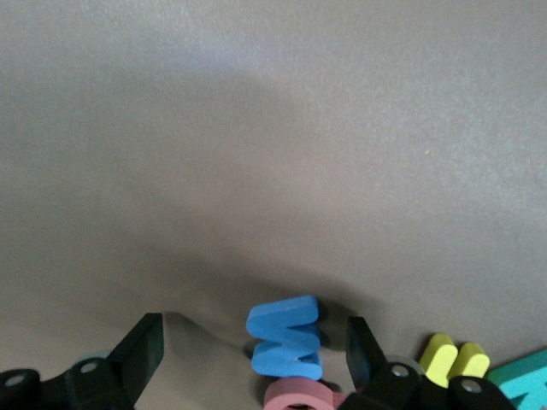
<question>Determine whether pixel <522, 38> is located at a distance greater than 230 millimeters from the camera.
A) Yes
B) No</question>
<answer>B</answer>
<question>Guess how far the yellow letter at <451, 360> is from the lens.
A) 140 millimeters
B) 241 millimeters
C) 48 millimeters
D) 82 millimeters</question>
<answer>A</answer>
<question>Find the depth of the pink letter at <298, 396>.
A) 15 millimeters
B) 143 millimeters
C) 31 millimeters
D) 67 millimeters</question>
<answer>B</answer>
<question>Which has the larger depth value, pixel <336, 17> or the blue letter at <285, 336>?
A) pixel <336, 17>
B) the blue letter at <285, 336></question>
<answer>B</answer>
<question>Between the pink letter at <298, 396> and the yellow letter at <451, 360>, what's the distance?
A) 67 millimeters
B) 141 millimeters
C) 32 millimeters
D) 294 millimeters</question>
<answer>A</answer>
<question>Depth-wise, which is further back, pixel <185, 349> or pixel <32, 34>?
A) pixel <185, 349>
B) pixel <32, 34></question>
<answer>A</answer>
